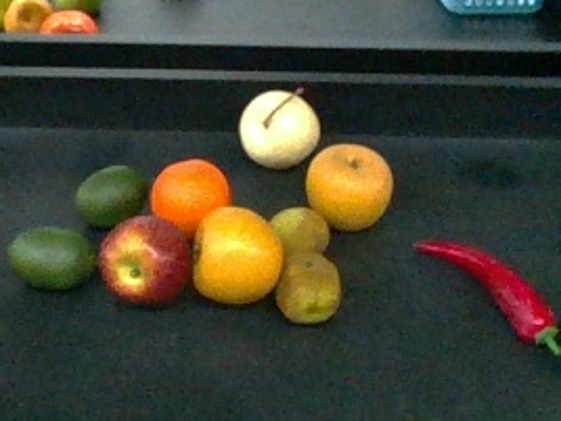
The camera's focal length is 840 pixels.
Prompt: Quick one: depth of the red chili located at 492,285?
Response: 30.8 inches.

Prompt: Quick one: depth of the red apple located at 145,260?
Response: 27.7 inches.

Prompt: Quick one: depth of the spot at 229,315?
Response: 28.9 inches.

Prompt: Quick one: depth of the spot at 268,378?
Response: 26.7 inches.

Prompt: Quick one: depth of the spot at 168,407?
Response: 25.4 inches.

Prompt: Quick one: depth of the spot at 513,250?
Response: 33.5 inches.

